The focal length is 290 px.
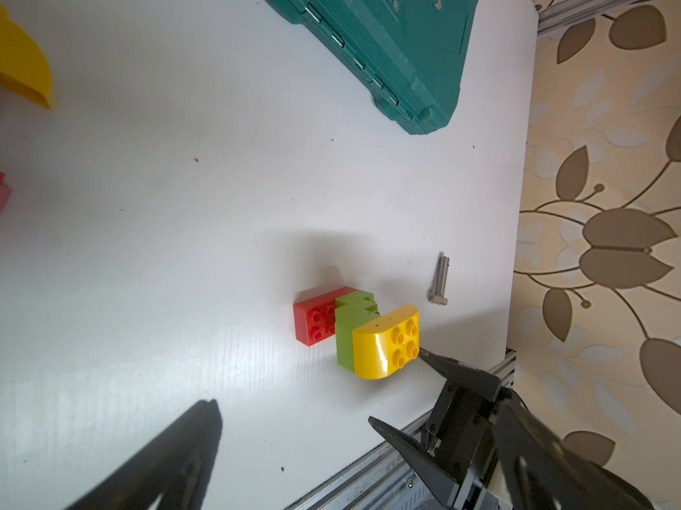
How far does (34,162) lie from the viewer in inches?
5.81

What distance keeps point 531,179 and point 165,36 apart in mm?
742

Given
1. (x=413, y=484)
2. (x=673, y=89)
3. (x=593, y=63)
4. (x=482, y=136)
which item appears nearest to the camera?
(x=413, y=484)

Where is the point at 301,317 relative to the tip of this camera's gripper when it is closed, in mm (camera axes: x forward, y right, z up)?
(146, -38, 1)

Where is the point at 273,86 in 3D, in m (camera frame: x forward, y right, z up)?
(0.219, -0.050, 0.119)

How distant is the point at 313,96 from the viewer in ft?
0.794

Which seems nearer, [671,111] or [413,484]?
[413,484]

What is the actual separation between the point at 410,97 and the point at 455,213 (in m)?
0.201

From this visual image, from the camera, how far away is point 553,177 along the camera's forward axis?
62.1 centimetres

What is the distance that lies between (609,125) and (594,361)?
1.504 feet

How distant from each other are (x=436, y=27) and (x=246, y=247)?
25.3 cm

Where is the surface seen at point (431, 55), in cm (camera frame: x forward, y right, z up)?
(25.7, 8.5, 17.3)

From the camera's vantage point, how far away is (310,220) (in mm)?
252

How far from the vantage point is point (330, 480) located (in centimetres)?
29.8

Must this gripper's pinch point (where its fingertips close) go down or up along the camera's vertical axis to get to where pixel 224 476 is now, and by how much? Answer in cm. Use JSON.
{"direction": "down", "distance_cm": 10.8}

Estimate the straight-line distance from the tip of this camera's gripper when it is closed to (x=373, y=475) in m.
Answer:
0.317

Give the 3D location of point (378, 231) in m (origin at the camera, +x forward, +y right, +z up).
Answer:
(0.309, 0.043, 0.024)

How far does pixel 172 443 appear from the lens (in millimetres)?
76

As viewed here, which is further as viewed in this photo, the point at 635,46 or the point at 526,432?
the point at 635,46

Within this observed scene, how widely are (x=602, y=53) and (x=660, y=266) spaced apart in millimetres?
422

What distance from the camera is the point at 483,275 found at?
49.9cm

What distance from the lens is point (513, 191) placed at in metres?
0.559

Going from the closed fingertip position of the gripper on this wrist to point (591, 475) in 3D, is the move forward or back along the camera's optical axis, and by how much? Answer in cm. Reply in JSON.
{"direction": "back", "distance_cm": 3.5}

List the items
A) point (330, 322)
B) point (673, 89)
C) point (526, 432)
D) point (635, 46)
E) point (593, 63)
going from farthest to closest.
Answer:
1. point (593, 63)
2. point (635, 46)
3. point (673, 89)
4. point (330, 322)
5. point (526, 432)

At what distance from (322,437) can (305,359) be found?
3.30 inches

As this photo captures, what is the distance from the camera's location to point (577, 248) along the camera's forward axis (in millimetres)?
586

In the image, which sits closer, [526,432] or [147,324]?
[526,432]
